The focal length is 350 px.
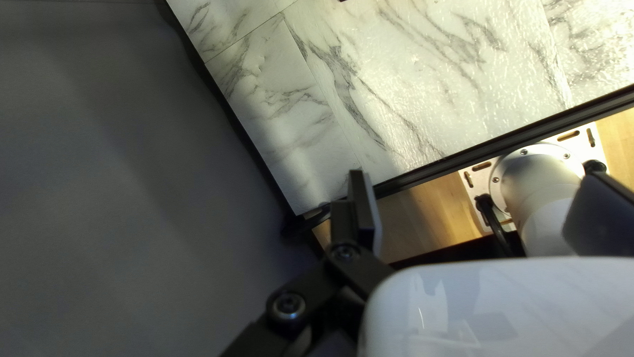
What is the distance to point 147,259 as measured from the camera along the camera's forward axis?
1.368 ft

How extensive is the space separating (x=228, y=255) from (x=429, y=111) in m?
0.366

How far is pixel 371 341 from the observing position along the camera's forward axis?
0.240 feet

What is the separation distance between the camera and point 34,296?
313mm

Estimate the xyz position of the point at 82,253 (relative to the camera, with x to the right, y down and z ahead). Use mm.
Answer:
(-234, 65, 358)

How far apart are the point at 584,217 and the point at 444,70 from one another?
1.381 ft

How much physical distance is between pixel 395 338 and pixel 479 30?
516 mm

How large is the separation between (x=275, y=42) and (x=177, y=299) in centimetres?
39.0

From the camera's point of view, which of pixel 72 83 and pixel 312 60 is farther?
pixel 312 60

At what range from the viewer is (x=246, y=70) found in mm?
582

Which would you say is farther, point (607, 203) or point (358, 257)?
point (607, 203)

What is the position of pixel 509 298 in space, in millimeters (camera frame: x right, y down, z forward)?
(39, 23, 74)

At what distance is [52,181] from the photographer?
1.171 feet

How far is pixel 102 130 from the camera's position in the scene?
1.394 ft

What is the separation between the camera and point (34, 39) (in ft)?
1.281

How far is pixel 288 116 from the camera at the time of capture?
59.8 centimetres

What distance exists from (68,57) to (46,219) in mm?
200

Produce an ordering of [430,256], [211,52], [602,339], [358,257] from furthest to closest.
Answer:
[430,256], [211,52], [358,257], [602,339]

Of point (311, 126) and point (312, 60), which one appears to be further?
point (311, 126)

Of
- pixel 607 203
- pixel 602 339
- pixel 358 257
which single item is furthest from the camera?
pixel 607 203

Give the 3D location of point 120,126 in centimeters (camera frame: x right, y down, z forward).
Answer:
(-24.6, -7.7, 44.8)

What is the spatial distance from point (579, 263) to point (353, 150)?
51.9 centimetres

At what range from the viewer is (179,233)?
0.468 metres
